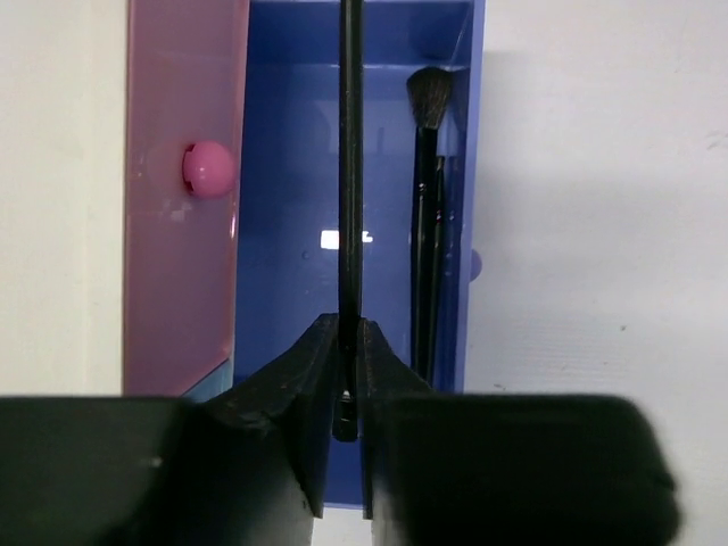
Side of the pink drawer @ (185, 42) with respect to the end effector: left or right?
Answer: left
Is the gap between the fingertips and the brush @ (430, 84) smaller than 11 cm? (yes/no)
Answer: No.
Tell me whether the jaws would still fall short of the pink drawer @ (185, 42) once pushed 9 cm along their axis. (yes/no)
Answer: No.
left or right of the jaws: the blue drawer @ (289, 184)
Answer: left
